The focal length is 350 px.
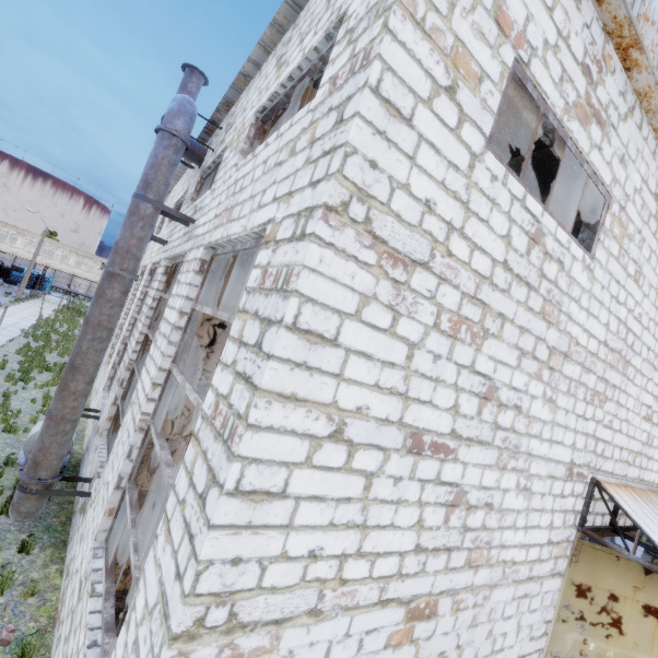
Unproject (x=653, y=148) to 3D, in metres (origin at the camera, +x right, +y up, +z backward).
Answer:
(5.36, 2.99, -5.72)

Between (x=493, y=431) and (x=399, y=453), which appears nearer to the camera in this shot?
(x=399, y=453)

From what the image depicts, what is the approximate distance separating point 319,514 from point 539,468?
369 cm

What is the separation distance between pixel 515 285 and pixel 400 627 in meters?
4.01

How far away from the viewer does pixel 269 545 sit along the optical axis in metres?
2.80

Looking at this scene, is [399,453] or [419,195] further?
[399,453]

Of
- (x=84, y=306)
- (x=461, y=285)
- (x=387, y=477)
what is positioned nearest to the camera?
(x=387, y=477)

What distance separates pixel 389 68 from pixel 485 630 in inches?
264

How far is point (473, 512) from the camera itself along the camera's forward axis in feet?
14.0

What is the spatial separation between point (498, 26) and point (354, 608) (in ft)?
19.2

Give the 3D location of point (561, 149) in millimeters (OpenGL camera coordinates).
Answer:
(3018, 2337, -4501)

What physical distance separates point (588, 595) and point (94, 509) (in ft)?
29.1

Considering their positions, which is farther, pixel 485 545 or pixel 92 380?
pixel 92 380

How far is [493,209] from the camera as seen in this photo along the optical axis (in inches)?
147

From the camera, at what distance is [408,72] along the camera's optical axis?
2.92m

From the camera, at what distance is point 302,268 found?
8.65ft

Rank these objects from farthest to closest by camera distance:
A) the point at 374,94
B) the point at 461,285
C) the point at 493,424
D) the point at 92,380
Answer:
the point at 92,380 → the point at 493,424 → the point at 461,285 → the point at 374,94

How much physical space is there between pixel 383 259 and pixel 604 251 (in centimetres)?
436

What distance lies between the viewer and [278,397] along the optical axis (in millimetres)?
2668

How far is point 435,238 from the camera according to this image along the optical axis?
3337 millimetres

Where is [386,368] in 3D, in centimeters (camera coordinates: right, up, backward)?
(53, -37, -321)

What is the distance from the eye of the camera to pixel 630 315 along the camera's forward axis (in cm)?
607

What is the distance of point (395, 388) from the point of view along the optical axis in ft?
10.8
